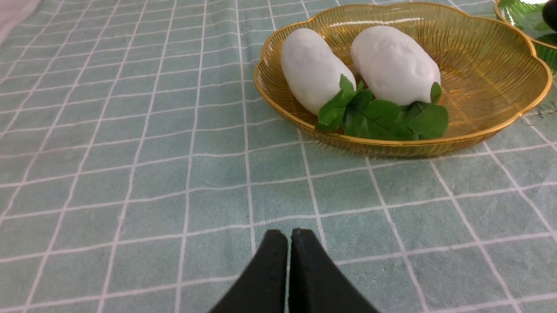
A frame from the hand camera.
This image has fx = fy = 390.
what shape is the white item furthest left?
rounded, egg-like oval
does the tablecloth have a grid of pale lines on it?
Yes, it has pale lines crossing in a grid.
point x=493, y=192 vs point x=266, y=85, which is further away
Point x=266, y=85.
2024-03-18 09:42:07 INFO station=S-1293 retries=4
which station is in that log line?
S-1293
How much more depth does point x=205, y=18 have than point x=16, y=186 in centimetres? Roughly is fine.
23 centimeters.
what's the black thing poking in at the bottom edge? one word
gripper
